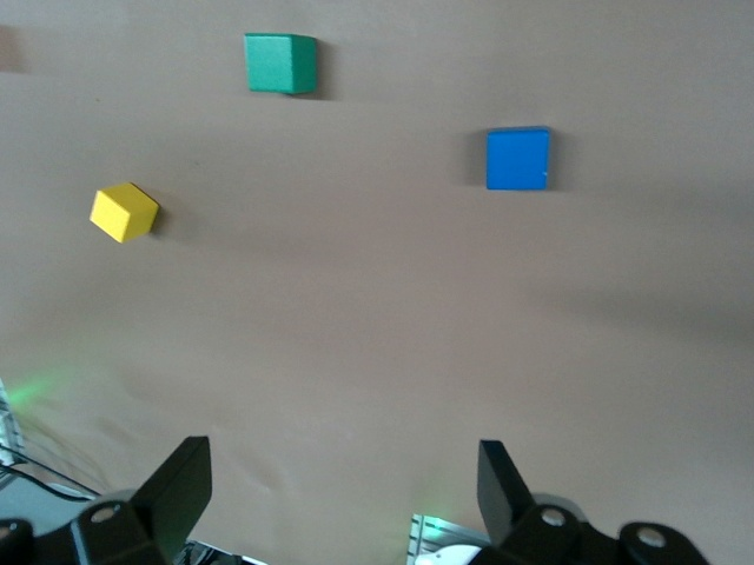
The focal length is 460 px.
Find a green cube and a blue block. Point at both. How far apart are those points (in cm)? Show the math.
Green cube: pixel (280, 59), depth ~ 41.4 cm
Blue block: pixel (516, 150), depth ~ 39.2 cm
Gap across the image ~ 22.7 cm
Depth gap = 41.4 - 39.2 = 2.2 cm
Straight-line distance = sqrt(gap across the image**2 + depth gap**2) = sqrt(22.7**2 + 2.2**2) = 22.8 cm
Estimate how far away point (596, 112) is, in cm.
40.0
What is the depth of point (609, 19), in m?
0.370
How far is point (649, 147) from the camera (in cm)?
39.8
